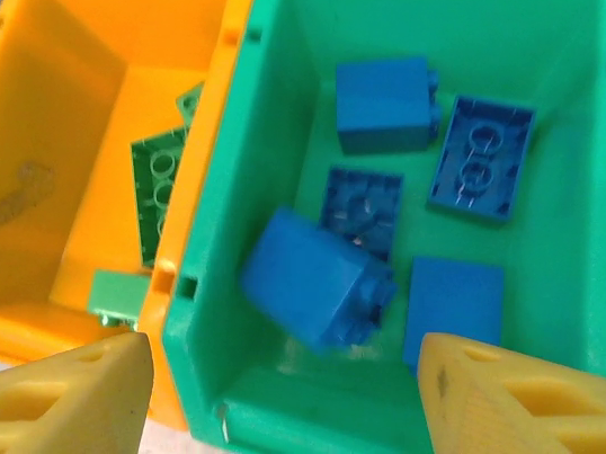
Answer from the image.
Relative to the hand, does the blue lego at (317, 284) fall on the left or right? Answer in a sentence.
That's right.
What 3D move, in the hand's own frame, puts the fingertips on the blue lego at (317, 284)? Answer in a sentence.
It's 0.4 inches to the right, 0.8 inches down and 2.0 inches forward.
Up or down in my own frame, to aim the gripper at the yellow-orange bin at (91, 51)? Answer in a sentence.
Shift up.
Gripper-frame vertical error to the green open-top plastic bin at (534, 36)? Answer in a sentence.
You'd move 2.1 inches up.
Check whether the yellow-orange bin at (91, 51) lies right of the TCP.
no
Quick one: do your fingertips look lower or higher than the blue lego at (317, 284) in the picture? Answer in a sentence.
The fingertips are lower in the picture.
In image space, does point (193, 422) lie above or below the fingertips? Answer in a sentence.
In the photo, point (193, 422) is below the fingertips.
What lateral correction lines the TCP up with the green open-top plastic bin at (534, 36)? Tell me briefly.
Something like 3.5 inches to the right.
